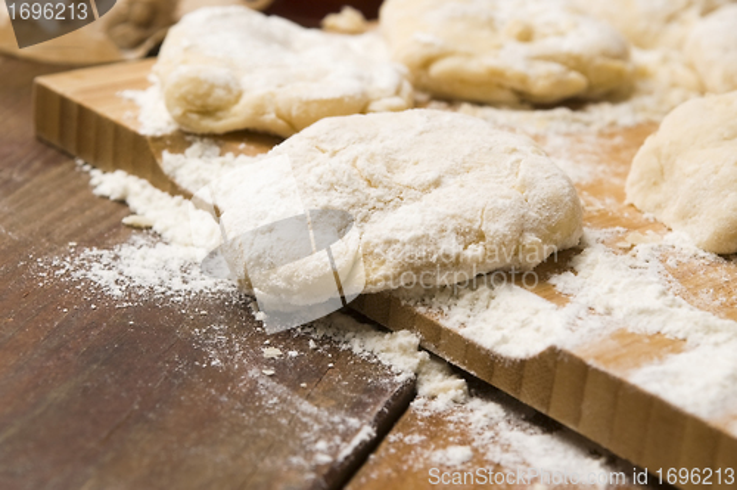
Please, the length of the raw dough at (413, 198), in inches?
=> 4.9 inches
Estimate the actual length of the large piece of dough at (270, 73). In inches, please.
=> 4.0 inches
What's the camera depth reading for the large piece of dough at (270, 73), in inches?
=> 16.3 inches
